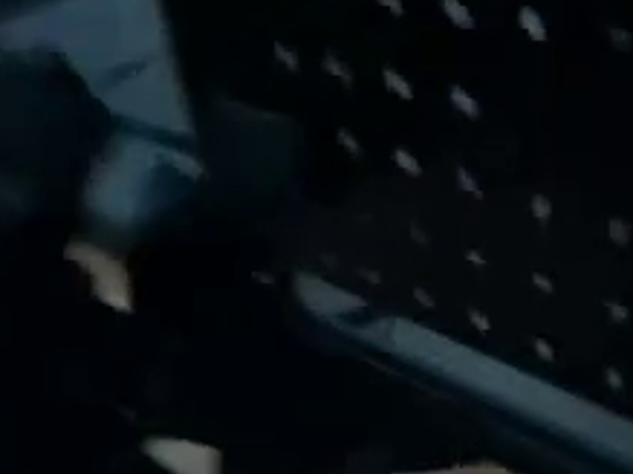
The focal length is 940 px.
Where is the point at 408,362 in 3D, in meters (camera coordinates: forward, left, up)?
(0.420, -0.042, -0.057)

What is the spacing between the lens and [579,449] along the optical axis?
0.357 meters

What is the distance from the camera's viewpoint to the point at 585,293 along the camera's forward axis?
0.324 m

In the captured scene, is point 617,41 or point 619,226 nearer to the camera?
point 617,41

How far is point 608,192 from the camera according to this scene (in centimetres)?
29.7

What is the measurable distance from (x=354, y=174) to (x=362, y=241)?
3.2 cm

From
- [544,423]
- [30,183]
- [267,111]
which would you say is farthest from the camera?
[267,111]

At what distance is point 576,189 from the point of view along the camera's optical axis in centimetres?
30.6

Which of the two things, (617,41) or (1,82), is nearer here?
(1,82)

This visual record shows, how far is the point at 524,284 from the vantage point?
34.6cm

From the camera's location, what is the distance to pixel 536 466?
1.204ft

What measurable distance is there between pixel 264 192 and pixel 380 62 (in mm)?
92

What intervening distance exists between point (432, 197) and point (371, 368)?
0.322 feet

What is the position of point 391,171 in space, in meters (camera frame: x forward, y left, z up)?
(0.374, -0.030, 0.025)

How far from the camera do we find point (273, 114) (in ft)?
1.331

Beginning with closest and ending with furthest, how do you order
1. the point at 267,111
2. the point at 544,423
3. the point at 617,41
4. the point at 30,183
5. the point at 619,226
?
the point at 30,183, the point at 617,41, the point at 619,226, the point at 544,423, the point at 267,111

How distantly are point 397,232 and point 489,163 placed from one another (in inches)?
2.69

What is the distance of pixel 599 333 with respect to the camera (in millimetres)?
328

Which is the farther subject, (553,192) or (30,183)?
(553,192)

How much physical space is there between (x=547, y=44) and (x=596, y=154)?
0.037m

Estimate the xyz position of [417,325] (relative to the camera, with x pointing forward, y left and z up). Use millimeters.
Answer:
(410, -45, -39)

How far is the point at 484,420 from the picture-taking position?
15.03 inches

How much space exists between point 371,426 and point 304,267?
0.706 ft
